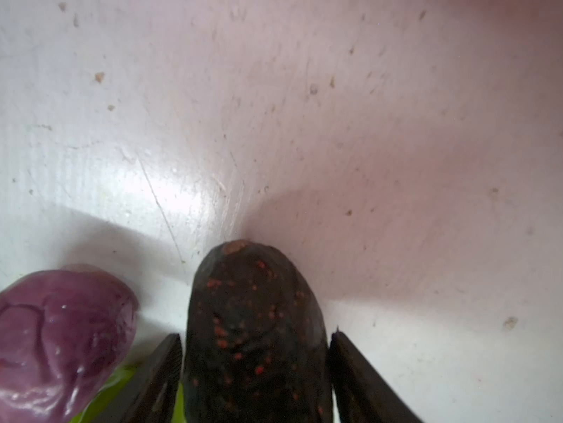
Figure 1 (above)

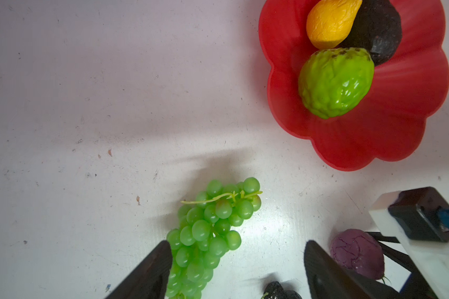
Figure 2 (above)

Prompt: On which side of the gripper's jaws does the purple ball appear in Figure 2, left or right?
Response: right

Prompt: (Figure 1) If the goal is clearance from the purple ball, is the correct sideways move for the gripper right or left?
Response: right

